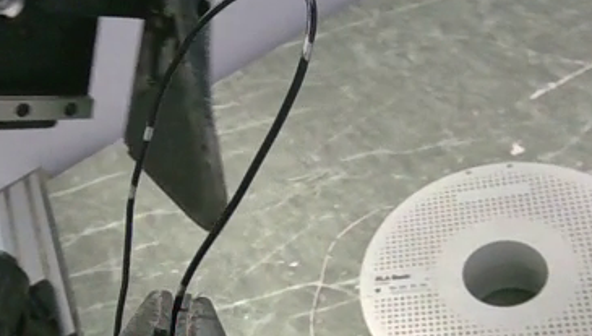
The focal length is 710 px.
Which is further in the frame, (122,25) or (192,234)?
(122,25)

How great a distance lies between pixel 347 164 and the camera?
706 millimetres

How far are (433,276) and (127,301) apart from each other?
31.3 centimetres

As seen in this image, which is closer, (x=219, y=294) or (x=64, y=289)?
(x=219, y=294)

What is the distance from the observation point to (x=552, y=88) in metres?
0.69

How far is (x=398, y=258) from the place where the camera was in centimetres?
53.0

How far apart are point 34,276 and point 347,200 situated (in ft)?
1.14

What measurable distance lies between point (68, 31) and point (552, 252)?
0.36 m

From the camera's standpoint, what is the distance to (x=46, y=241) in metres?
0.77

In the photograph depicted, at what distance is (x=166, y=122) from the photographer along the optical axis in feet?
0.84

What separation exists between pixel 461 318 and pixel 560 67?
0.33 m

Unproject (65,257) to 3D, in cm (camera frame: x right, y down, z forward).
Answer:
(-25.3, 9.7, 74.1)

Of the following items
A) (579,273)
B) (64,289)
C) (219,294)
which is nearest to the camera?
(579,273)

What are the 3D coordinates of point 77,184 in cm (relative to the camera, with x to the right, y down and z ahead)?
(-26.4, 1.9, 82.1)

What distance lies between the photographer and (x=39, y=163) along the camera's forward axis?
0.86 m

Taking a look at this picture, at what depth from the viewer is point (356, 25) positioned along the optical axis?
2.813 ft

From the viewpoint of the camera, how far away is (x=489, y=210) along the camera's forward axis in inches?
21.11

